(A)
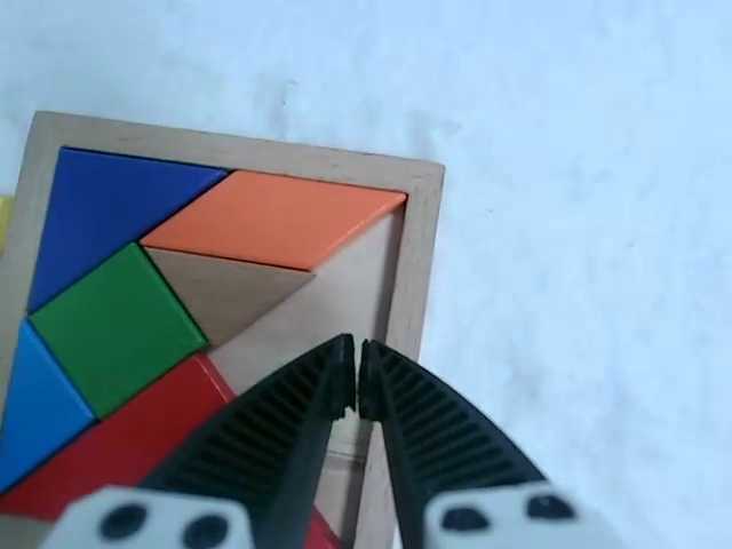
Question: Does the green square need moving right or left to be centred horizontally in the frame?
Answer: right

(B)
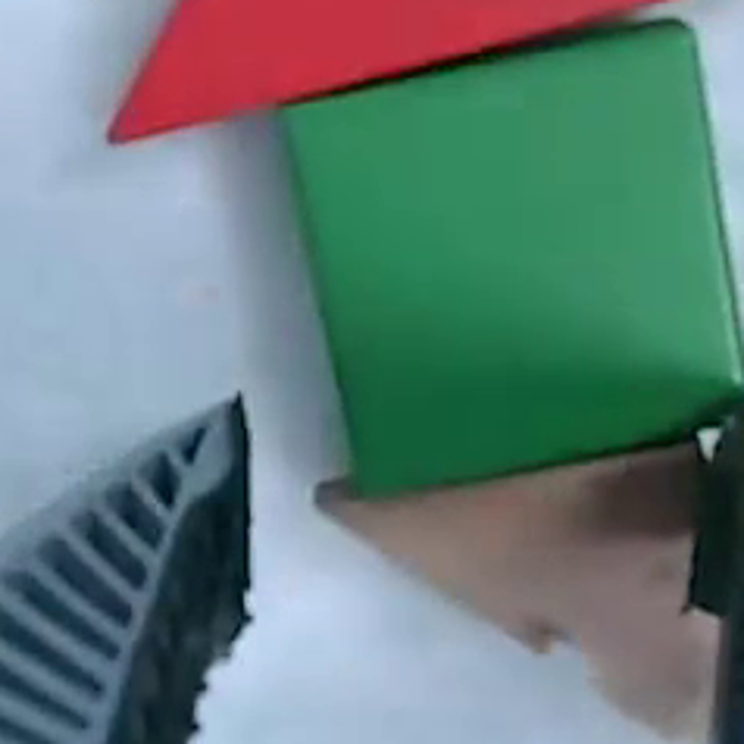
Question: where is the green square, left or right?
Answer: right

